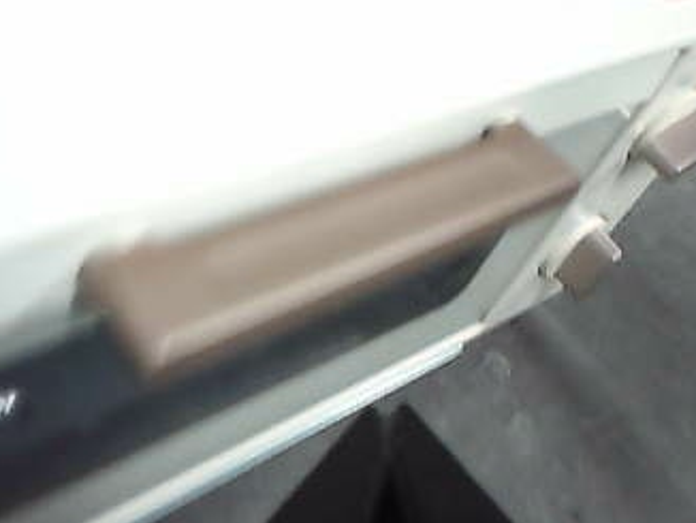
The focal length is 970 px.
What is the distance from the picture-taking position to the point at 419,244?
22.8 cm

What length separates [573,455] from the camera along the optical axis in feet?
1.498

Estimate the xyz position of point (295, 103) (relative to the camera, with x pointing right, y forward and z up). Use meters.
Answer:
(-0.012, 0.226, 0.037)

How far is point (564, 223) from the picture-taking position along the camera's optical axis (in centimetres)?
39.2

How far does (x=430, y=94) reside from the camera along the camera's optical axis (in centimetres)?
24.5

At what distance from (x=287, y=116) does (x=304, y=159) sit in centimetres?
1.1

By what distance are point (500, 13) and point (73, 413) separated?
16.3 cm

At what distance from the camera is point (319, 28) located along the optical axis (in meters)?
0.247

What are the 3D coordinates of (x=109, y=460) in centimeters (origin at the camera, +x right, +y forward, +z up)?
(-7.2, 30.2, -6.0)

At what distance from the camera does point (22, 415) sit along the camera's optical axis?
242 mm

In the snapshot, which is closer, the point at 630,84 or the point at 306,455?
the point at 630,84

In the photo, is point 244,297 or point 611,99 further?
point 611,99

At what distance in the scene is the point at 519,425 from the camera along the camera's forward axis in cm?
45.8

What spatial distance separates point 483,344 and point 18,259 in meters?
0.327

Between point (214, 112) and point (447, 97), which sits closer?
point (214, 112)

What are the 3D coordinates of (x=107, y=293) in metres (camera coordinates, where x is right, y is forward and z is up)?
(-0.048, 0.198, -0.006)

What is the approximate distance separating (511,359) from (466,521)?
40.0 cm

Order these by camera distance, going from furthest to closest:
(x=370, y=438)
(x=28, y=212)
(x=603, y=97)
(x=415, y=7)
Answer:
(x=603, y=97) > (x=415, y=7) > (x=28, y=212) > (x=370, y=438)

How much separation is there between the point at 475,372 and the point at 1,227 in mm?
322

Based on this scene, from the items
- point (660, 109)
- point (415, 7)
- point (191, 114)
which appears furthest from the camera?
point (660, 109)

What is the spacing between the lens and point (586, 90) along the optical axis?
290 millimetres

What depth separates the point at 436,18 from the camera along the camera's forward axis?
0.269 metres
